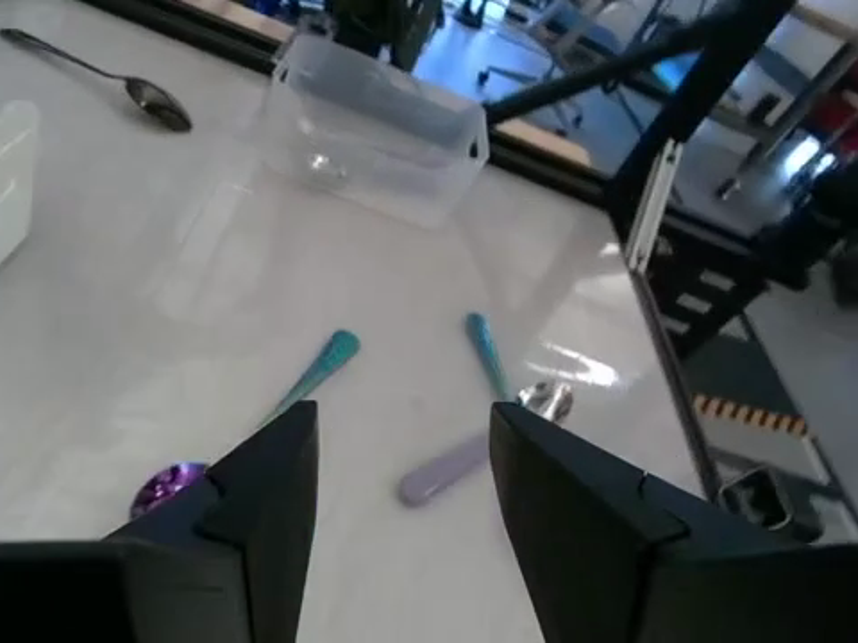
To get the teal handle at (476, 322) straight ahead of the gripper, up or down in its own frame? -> down
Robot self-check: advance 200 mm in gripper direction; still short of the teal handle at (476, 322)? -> yes
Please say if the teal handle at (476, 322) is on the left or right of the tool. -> right
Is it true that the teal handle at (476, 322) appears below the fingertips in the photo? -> no
